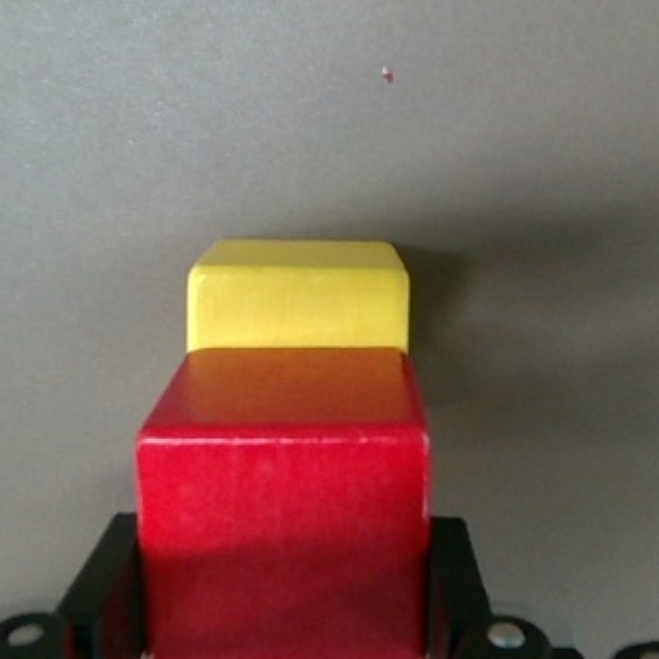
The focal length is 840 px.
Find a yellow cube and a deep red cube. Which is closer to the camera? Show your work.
Yellow cube: pixel (297, 299), depth ≈ 17.9 cm
Deep red cube: pixel (284, 519), depth ≈ 13.7 cm
Comparison: 13.7 < 17.9
Closer: deep red cube
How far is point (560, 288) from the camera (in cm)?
23.0
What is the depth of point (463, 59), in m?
0.220
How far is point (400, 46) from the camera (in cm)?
22.0
